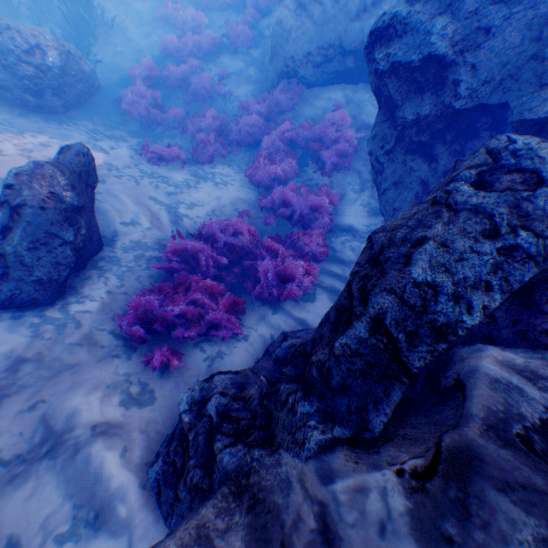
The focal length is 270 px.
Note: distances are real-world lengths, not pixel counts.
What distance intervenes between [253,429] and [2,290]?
169 inches

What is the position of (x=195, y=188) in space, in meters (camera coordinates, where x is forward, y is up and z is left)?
(7.66, 2.38, 2.19)

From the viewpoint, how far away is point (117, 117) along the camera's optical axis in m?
9.67

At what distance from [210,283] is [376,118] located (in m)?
4.95

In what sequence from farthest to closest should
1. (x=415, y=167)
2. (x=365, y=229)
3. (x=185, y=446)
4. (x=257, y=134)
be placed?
(x=257, y=134) > (x=365, y=229) > (x=415, y=167) > (x=185, y=446)

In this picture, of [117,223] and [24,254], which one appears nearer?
[24,254]

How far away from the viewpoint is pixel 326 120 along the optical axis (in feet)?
27.6

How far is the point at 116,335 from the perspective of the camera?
420cm

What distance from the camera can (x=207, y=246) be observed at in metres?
5.52

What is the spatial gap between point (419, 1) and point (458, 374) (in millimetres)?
5908

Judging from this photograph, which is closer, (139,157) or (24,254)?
(24,254)

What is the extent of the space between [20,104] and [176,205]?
19.6ft

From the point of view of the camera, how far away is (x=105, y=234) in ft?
18.9

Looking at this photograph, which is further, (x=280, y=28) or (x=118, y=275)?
(x=280, y=28)

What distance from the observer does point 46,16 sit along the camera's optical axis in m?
11.6

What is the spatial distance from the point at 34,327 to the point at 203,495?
350 cm

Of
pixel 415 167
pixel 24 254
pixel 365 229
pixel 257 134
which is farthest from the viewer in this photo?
pixel 257 134

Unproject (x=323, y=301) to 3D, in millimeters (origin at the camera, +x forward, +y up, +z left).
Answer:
(5434, -552, -976)

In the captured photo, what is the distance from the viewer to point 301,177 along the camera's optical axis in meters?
8.31

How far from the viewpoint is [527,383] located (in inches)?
79.0

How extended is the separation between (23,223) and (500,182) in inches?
227

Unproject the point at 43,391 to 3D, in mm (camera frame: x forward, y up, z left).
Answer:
(3289, -1413, 2770)

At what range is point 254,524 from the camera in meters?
1.58
